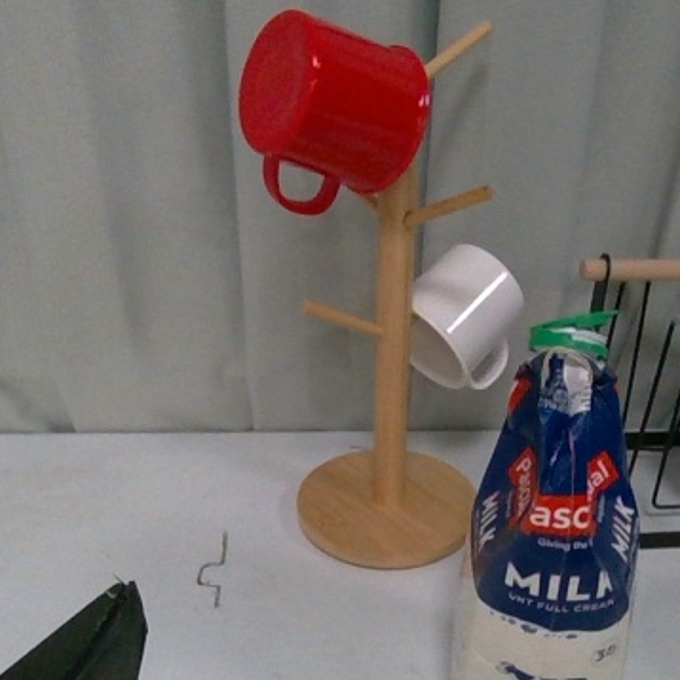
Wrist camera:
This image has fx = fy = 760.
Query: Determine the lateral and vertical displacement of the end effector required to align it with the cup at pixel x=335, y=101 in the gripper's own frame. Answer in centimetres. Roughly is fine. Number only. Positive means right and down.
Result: [-2, -3]
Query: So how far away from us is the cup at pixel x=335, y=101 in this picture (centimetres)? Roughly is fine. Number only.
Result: 34
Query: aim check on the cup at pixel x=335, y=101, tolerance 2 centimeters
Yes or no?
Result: no
